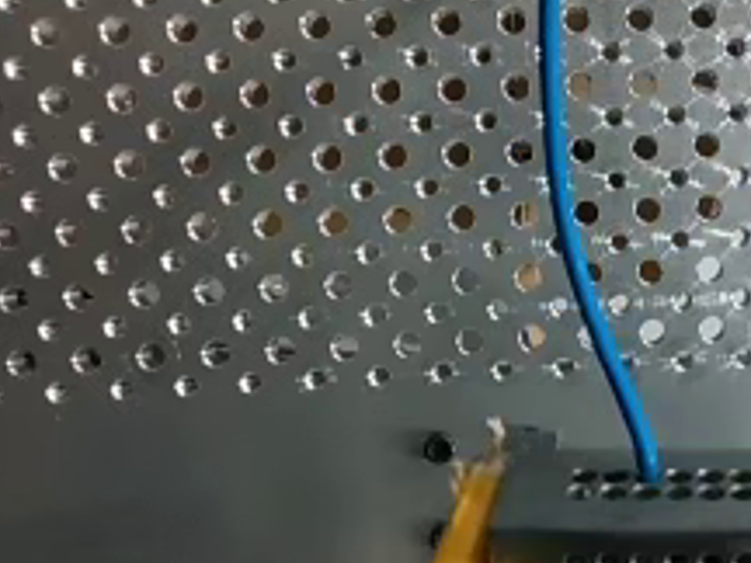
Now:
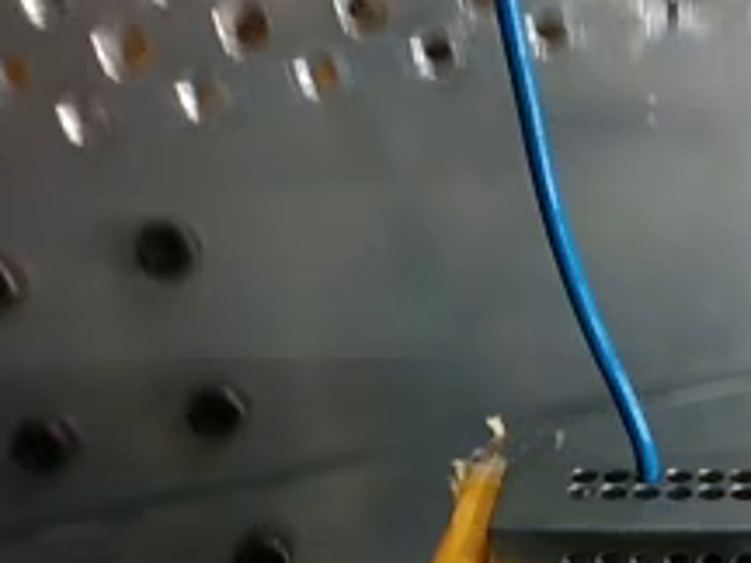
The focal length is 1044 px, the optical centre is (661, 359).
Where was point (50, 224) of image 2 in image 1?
[470, 428]
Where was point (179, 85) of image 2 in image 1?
[550, 368]
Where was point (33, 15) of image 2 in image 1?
[487, 325]
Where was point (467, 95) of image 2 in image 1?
[692, 391]
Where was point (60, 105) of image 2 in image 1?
[490, 370]
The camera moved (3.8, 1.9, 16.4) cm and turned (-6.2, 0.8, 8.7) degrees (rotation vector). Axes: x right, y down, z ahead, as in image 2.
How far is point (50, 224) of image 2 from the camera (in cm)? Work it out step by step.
In image 1: (470, 428)
Lens distortion: small
Corrected for the turn = (470, 428) rotated by (6.2, -0.8, -8.7) degrees = (460, 345)
Shift in x = 460 - 50 = 410 px
Pixels from centre = 460 - 661 = -201 px
Depth = (focal length × move right - pixels from centre × move ahead) / shift = (1044 × 3.8 - (-201) × 16.4) / 410 = (3967.2 - (-3296.4)) / 410 = 7263.6 / 410 = 17.7 cm
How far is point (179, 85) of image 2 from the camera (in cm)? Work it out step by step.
In image 1: (550, 368)
Lens distortion: small
Corrected for the turn = (550, 368) rotated by (6.2, -0.8, -8.7) degrees = (529, 273)
Shift in x = 529 - 179 = 350 px
Pixels from centre = 529 - 661 = -132 px
Depth = (focal length × move right - pixels from centre × move ahead) / shift = (1044 × 3.8 - (-132) × 16.4) / 350 = (3967.2 - (-2164.8)) / 350 = 6132 / 350 = 17.5 cm
